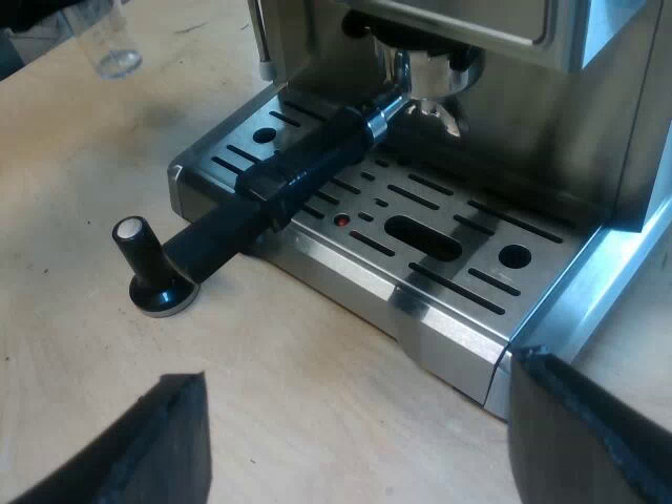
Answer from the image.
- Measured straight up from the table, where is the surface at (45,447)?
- Its height is 0.0 cm.
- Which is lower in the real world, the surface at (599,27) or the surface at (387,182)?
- It's the surface at (387,182).
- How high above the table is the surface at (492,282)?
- It's 5.5 cm up.
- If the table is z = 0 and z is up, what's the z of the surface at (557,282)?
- Its height is 5.7 cm.
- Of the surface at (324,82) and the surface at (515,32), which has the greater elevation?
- It's the surface at (515,32).
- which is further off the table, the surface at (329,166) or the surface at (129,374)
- It's the surface at (329,166).
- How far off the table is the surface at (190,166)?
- It's 5.7 cm up.
